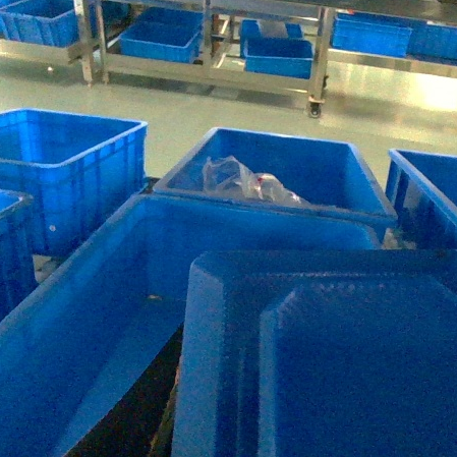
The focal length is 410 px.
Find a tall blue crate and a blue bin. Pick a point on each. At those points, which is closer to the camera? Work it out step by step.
Tall blue crate: at (329, 174), depth ≈ 101.9 cm
Blue bin: at (447, 212), depth ≈ 62.5 cm
Depths: 62.5 < 101.9
Answer: blue bin
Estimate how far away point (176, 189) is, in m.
0.580
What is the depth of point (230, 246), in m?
0.566
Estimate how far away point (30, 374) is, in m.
0.316
